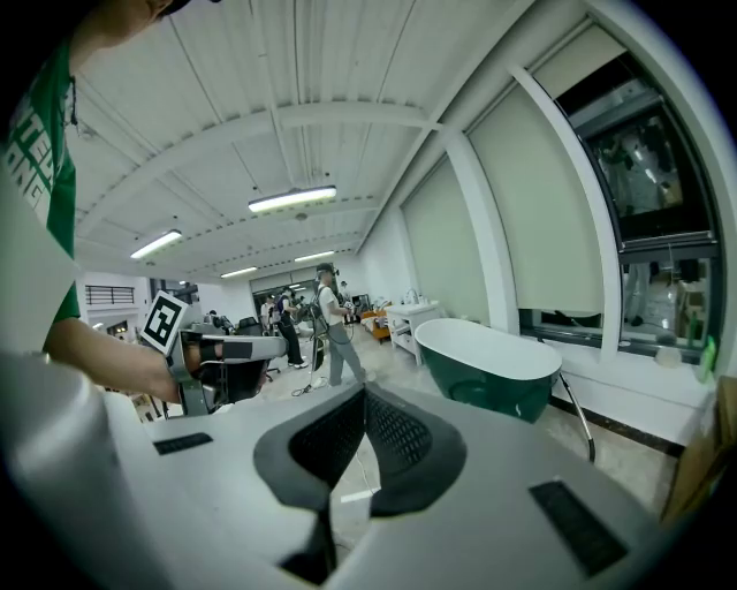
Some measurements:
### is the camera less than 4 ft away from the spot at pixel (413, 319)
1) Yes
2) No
2

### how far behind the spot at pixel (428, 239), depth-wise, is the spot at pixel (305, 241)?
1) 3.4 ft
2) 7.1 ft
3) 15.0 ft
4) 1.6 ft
2

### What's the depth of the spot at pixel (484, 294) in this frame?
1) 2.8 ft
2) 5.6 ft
2

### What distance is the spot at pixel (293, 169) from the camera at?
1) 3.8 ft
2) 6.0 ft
2

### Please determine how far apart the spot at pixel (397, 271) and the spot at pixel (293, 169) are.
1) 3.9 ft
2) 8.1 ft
2

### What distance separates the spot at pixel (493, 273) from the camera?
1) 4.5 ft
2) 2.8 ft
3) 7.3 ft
1

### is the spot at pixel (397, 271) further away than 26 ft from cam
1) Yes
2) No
2

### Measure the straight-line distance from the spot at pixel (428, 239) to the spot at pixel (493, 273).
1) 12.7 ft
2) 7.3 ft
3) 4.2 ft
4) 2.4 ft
3

